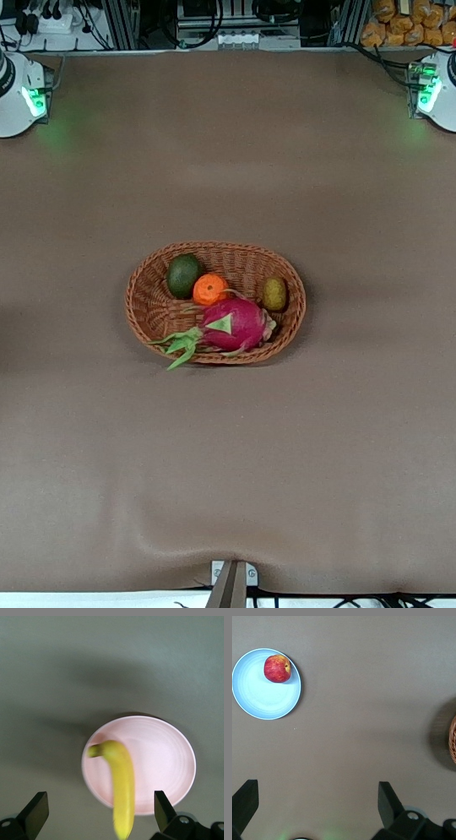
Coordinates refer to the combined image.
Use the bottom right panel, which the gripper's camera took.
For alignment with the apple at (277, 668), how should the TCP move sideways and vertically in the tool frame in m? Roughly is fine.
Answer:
left by 0.13 and up by 0.15
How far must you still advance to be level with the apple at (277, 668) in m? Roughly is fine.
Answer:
0.36
